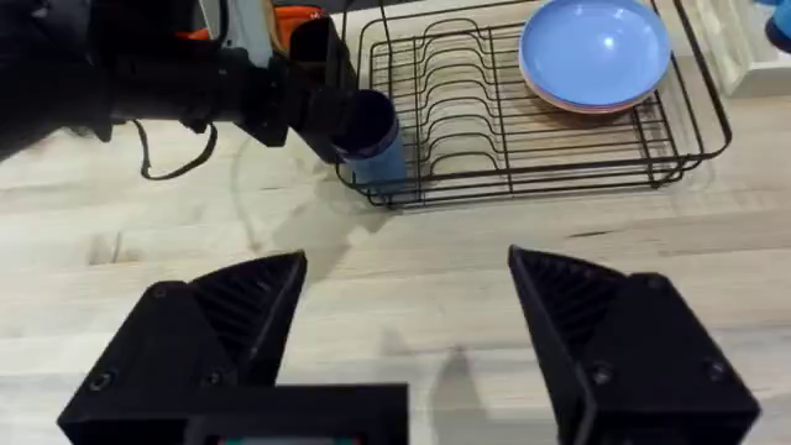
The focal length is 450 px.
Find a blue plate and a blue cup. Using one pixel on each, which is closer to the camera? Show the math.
Blue plate: at (595, 43), depth ≈ 58.1 cm
Blue cup: at (368, 146), depth ≈ 45.7 cm
Comparison: 45.7 < 58.1
Closer: blue cup
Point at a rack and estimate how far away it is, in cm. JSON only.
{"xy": [496, 146], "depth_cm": 58.0}
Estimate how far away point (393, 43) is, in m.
0.680
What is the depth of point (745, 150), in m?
0.527
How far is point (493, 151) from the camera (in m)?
0.578
